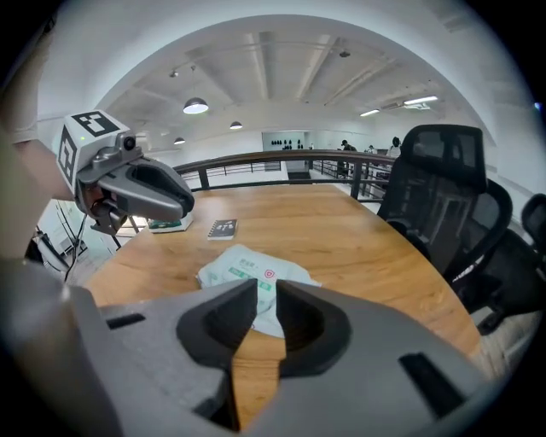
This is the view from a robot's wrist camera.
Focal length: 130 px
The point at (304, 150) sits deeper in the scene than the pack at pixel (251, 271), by 655 mm.
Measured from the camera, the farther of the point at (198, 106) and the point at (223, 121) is the point at (223, 121).
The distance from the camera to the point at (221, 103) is 3783 mm.
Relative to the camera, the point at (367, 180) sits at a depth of 914 mm.
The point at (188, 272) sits 254 mm from the camera.
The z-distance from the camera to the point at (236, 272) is 204 mm.
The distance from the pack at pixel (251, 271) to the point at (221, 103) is 5934 mm.
